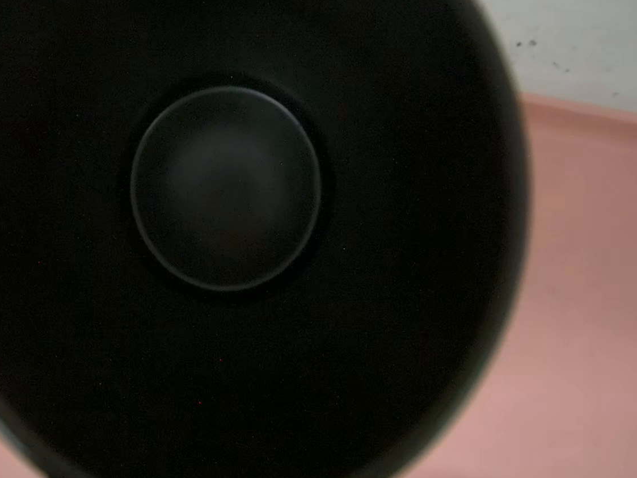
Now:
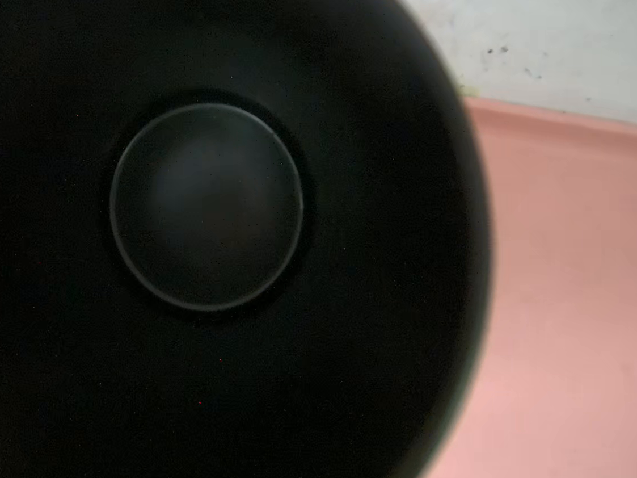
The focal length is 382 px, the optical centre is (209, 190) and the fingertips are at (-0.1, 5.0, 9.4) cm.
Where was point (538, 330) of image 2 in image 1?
[560, 320]
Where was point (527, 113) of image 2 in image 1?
[556, 104]
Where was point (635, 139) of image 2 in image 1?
out of view
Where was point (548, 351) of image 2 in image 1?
[569, 342]
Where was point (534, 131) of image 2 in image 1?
[562, 123]
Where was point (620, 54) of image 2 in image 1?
out of view
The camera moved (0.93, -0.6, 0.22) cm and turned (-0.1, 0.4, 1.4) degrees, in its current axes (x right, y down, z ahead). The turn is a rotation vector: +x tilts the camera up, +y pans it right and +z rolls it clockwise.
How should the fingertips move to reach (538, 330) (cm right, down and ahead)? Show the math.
Match in image 1: (560, 320)
Lens distortion: small
Corrected for the turn = (560, 320) rotated by (0.1, -0.4, -1.4) degrees = (558, 310)
Parallax in x = 558 - 538 = 20 px
Pixels from centre = 558 - 209 = 349 px
Depth = (focal length * move right - pixels from centre * move ahead) / parallax = (382 * 0.93 - 349 * 0.22) / 20 = (355.26 - 76.78) / 20 = 278.48 / 20 = 13.9 cm
Right of the camera: about 12.0 cm
Down from the camera: about 4.7 cm
From the fingertips = (right, down, depth) - fingertips = (12.0, 4.7, 13.9) - (-0.1, 5.0, 9.4) = (12.1, -0.3, 4.5) cm
Would closing now pinch that exact spot? no
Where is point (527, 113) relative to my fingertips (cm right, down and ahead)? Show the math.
Match in image 1: (556, 104)
Lens distortion: small
Corrected for the turn = (556, 104) rotated by (0.1, -0.4, -1.4) degrees = (549, 95)
Parallax in x = 549 - 527 = 22 px
Pixels from centre = 549 - 209 = 340 px
Depth = (focal length * move right - pixels from centre * move ahead) / parallax = (382 * 0.93 - 340 * 0.22) / 22 = (355.26 - 74.8) / 22 = 280.46 / 22 = 12.7 cm
Right of the camera: about 10.6 cm
Down from the camera: about -2.4 cm
From the fingertips = (right, down, depth) - fingertips = (10.6, -2.4, 12.7) - (-0.1, 5.0, 9.4) = (10.7, -7.4, 3.3) cm
Would closing now pinch that exact spot? no
